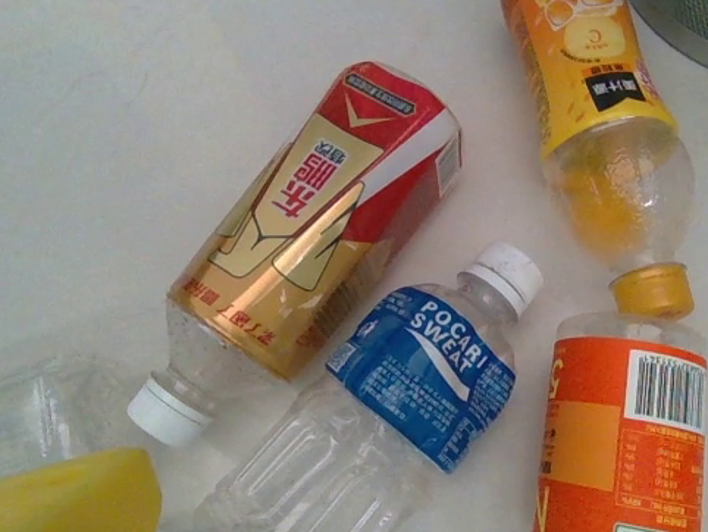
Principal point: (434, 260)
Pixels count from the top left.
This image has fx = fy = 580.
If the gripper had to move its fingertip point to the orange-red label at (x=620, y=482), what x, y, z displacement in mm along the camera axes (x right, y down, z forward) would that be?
60, 39, 97
